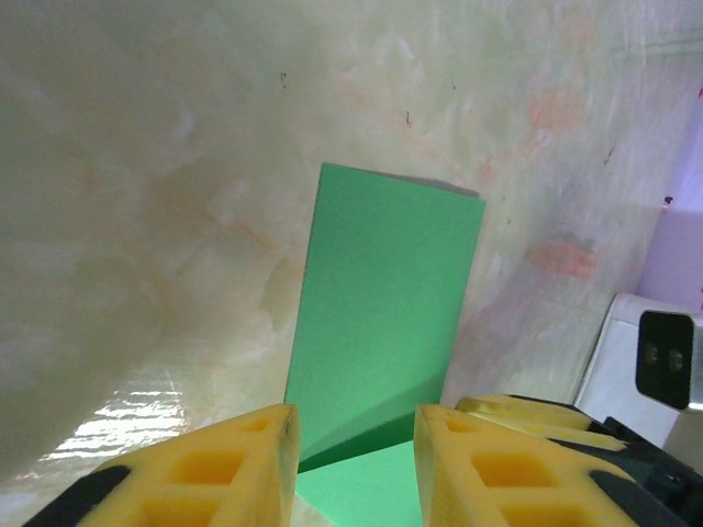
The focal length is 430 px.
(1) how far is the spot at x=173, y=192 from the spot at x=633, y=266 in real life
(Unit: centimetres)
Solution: Straight line: 61.9 centimetres.
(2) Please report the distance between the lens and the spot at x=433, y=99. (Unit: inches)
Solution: Approximately 6.0 inches.
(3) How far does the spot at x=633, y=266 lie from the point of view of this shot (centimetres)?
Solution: 55.9 centimetres.
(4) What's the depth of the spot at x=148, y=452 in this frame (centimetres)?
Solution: The spot at x=148, y=452 sits about 6.8 centimetres away.
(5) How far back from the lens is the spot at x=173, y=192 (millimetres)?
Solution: Close to 92 millimetres.
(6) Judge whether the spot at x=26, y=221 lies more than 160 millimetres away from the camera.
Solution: No.
